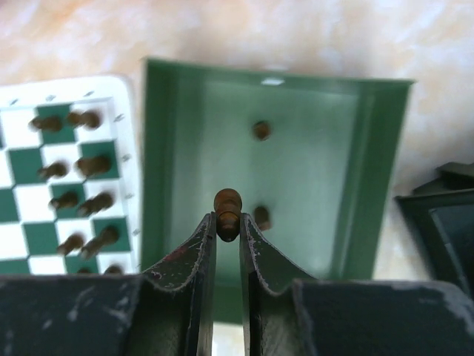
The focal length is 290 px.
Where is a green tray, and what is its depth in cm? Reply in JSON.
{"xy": [320, 172], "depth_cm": 26.5}
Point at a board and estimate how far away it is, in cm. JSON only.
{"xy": [33, 228], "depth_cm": 29.0}
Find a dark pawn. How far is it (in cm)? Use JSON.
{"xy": [107, 236], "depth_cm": 27.0}
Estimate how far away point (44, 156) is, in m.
0.28
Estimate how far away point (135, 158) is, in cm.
27.2
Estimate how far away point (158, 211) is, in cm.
25.6
